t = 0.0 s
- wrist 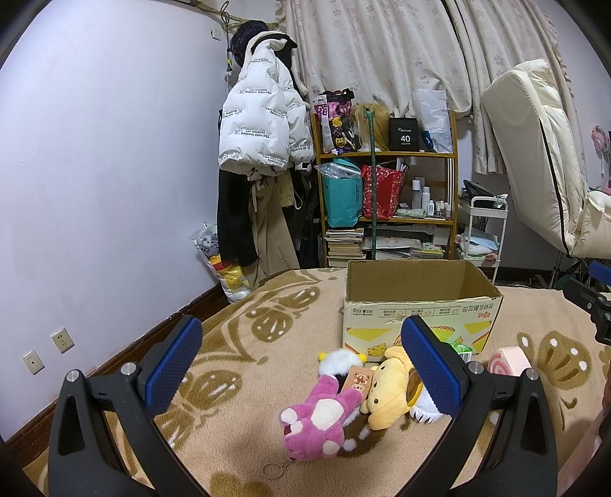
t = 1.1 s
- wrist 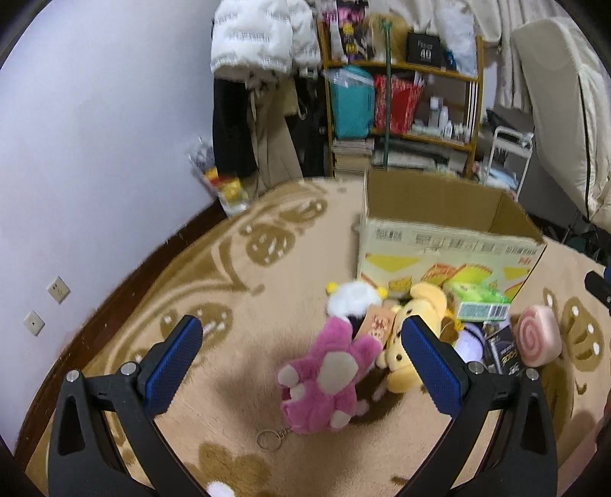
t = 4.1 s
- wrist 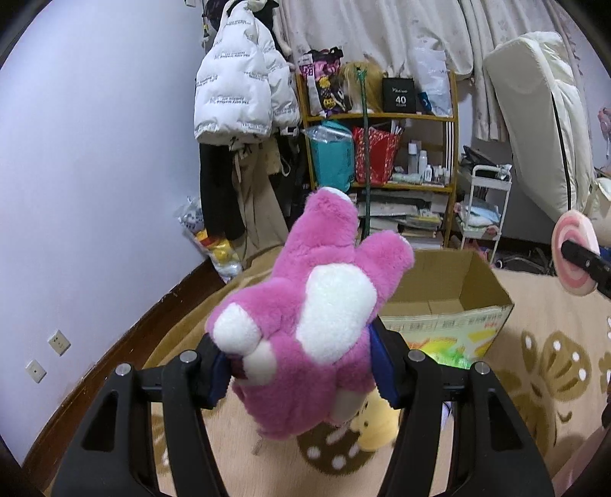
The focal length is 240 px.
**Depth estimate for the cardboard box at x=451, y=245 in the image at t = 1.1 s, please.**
20.1 cm.

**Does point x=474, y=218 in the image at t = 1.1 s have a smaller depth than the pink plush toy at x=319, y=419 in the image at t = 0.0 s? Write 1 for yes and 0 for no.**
0

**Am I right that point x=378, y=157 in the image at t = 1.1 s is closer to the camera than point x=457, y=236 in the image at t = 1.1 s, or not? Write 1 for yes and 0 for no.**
0

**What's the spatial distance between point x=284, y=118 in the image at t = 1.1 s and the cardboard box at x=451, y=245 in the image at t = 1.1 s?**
96.9 cm.

